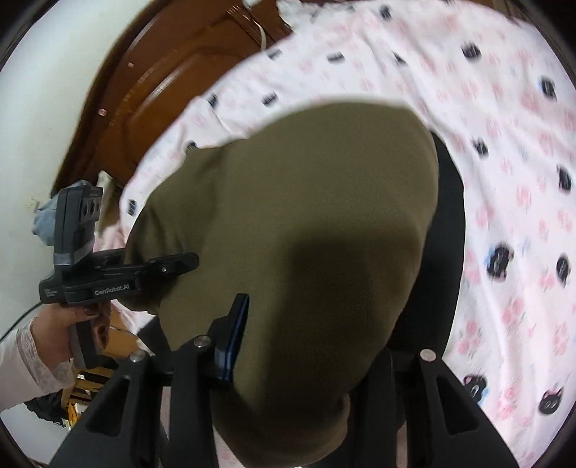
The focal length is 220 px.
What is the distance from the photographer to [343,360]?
2.53 inches

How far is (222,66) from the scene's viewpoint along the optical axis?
19.69 inches

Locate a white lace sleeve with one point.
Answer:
(25, 360)

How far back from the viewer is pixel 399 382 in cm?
6.6

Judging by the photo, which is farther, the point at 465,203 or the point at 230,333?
the point at 465,203

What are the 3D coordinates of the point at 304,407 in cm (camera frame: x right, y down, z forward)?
(0.7, 5.8, 6.0)

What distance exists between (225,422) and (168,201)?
0.616 ft

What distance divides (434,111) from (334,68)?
0.556 feet

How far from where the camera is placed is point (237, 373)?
7.0 cm

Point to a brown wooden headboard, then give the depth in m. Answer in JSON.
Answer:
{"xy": [151, 83], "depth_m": 0.469}

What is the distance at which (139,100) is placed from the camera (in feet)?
1.602

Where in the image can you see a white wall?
[43,107]

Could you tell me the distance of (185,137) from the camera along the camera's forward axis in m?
0.357

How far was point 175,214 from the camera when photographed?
186 millimetres

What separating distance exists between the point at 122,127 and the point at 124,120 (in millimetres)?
25

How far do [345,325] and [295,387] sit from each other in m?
0.028

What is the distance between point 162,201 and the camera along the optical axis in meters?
0.193

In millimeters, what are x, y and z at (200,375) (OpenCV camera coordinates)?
(-28, 46, 61)

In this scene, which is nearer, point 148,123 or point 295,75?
point 295,75

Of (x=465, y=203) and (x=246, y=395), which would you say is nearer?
(x=246, y=395)
